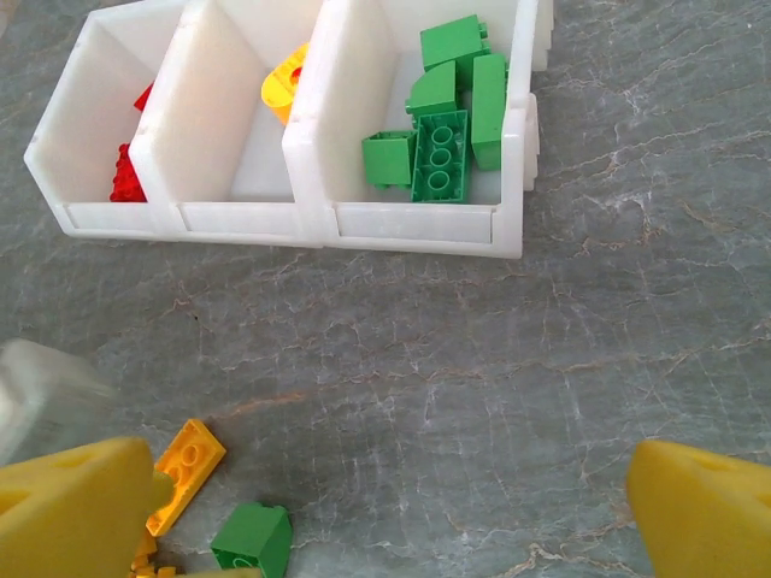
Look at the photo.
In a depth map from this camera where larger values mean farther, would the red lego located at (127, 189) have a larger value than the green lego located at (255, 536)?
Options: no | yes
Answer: yes
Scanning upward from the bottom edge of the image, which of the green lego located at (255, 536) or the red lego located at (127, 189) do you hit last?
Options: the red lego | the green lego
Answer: the red lego
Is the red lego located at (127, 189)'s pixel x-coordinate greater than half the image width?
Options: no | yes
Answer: no
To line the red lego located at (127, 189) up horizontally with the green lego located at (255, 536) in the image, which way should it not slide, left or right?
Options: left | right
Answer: left
